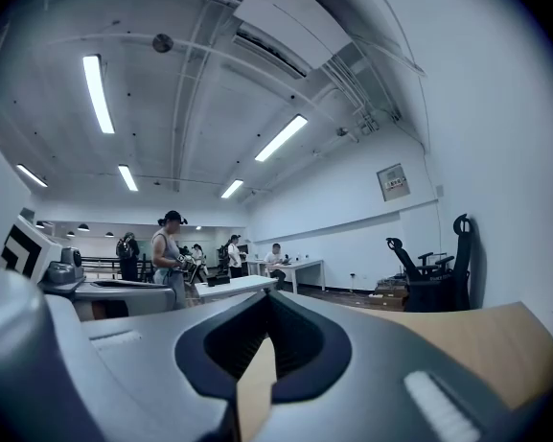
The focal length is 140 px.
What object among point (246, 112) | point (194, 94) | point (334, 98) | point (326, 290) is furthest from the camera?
point (326, 290)

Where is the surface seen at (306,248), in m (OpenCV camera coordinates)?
(0.758, 0.706, 3.643)

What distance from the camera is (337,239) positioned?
2.961 m

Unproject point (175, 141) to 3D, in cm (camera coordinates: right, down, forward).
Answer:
(-207.7, -166.9, 241.6)

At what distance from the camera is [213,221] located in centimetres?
497.9

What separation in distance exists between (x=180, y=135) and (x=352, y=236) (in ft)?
12.952

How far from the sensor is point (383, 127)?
2.030 metres

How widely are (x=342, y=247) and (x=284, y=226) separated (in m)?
1.799

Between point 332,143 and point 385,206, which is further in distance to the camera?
point 332,143

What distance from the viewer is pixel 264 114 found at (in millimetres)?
2184

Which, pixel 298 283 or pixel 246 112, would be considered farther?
pixel 298 283

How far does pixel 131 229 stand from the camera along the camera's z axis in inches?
155.75

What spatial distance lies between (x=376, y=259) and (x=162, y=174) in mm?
5635

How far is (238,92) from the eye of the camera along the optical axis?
5.500 feet

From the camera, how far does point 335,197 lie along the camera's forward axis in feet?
9.564

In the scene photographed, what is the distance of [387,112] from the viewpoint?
175.3cm

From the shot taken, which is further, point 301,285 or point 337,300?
point 301,285

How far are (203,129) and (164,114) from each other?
0.780 meters

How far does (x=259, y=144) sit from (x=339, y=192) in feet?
6.464

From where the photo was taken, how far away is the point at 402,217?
6.378ft

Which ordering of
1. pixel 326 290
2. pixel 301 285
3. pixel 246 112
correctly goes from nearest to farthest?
pixel 246 112 < pixel 326 290 < pixel 301 285

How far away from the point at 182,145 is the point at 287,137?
207.6 centimetres

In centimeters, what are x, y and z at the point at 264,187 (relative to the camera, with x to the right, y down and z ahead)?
(-38.9, -106.0, 450.2)
